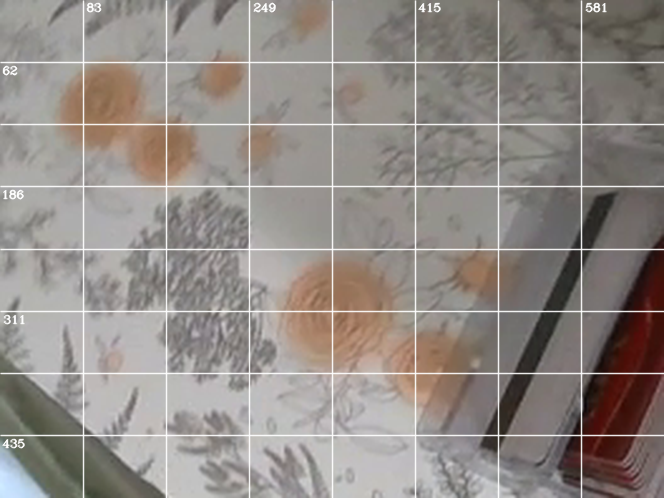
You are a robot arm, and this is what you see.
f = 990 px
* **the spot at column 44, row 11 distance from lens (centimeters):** 45.2
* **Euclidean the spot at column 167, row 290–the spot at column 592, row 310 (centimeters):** 17.0
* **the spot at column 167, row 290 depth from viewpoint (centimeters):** 38.6
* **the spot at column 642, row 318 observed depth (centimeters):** 28.5
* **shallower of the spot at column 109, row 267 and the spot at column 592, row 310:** spot at column 592, row 310
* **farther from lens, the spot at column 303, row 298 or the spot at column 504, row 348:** spot at column 303, row 298
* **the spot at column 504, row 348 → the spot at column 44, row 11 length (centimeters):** 27.4
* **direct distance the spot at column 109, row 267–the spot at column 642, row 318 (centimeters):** 21.0
